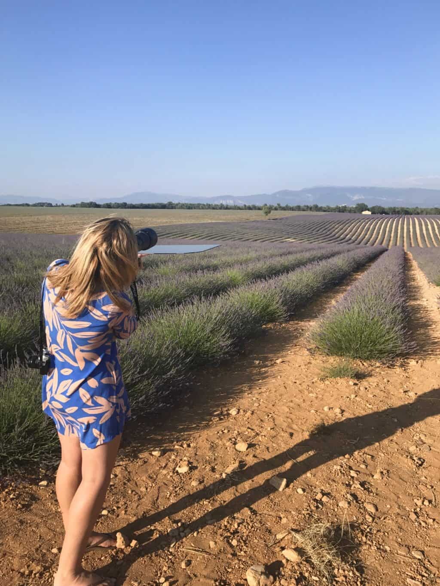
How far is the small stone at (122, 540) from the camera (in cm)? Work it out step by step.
Opposite edges: (120, 532), (120, 549)
Real span ≈ 8.2 cm
Span in pixels = 549 − 532 = 17 px
Focal length ≈ 390 px
Distance = focal length × real span ÷ span in pixels = 390 × 8.2 ÷ 17 = 188.1 cm
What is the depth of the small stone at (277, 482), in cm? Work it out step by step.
Opposite edges: (269, 482), (287, 482)
Real span ≈ 11.0 cm
Span in pixels = 287 − 269 = 18 px
Distance = focal length × real span ÷ span in pixels = 390 × 11.0 ÷ 18 = 238.3 cm
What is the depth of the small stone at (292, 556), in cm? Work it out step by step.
Opposite edges: (283, 550), (300, 561)
Real span ≈ 9.7 cm
Span in pixels = √((300 − 283)² + (561 − 550)²) = 20 px
Distance = focal length × real span ÷ span in pixels = 390 × 9.7 ÷ 20 = 189.1 cm
